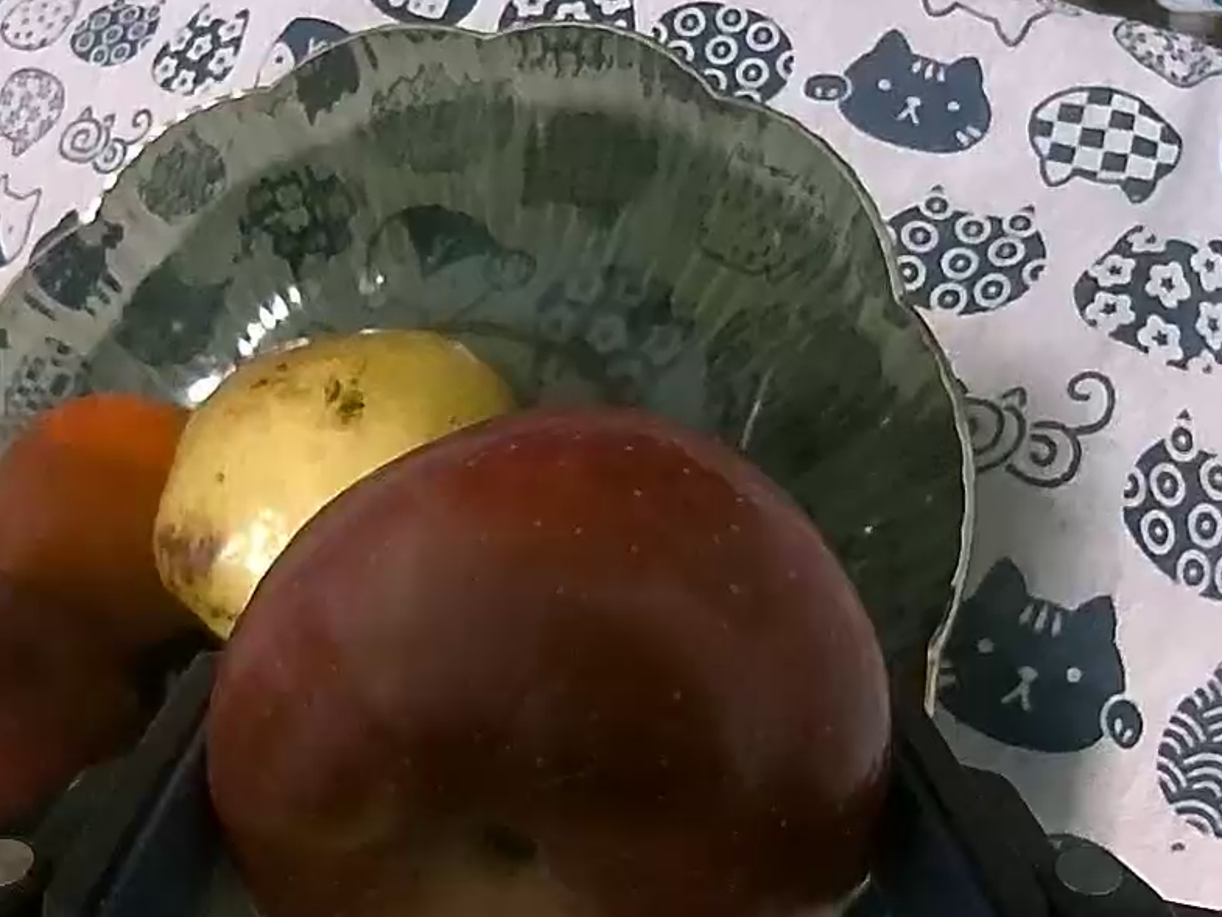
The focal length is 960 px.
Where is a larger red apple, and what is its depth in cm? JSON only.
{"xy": [545, 732], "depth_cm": 8.4}
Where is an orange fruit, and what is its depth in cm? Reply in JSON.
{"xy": [78, 480], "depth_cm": 19.4}
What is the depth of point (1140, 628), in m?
0.159
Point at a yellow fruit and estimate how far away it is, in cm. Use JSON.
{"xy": [319, 416], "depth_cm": 17.1}
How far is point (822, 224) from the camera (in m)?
0.176
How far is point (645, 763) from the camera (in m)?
0.083
